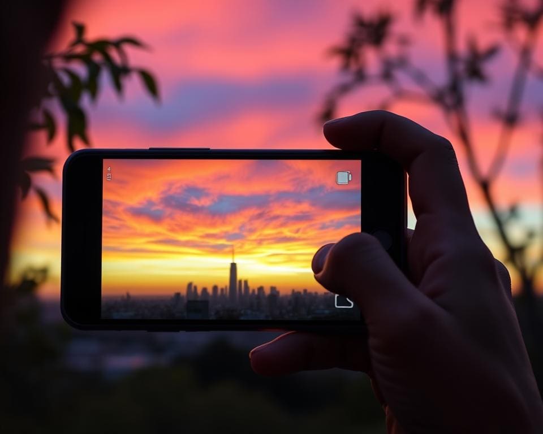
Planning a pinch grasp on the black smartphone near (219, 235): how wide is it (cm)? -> 7.6 cm
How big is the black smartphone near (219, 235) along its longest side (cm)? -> 14.3 cm
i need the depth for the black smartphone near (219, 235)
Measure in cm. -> 32.7 cm
